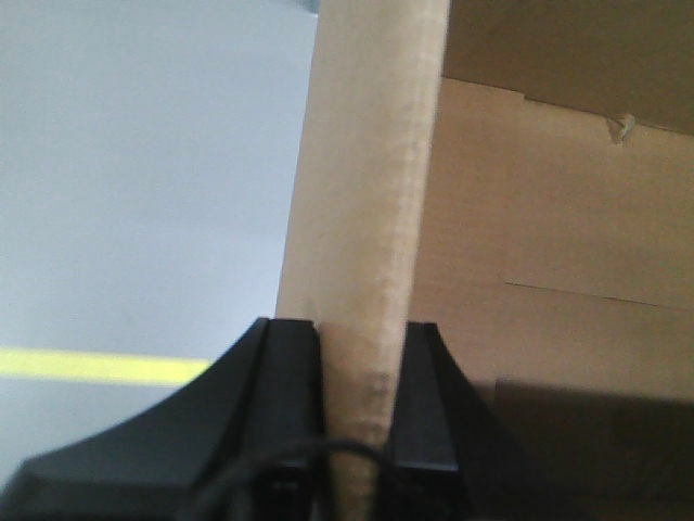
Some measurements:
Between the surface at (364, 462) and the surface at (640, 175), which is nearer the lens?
The surface at (364, 462)

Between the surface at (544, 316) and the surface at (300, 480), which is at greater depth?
The surface at (544, 316)

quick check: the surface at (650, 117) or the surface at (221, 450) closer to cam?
The surface at (221, 450)

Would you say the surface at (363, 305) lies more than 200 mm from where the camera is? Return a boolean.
False

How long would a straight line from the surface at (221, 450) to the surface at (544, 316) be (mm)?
326 mm

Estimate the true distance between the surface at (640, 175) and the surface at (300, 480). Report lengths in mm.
401 mm

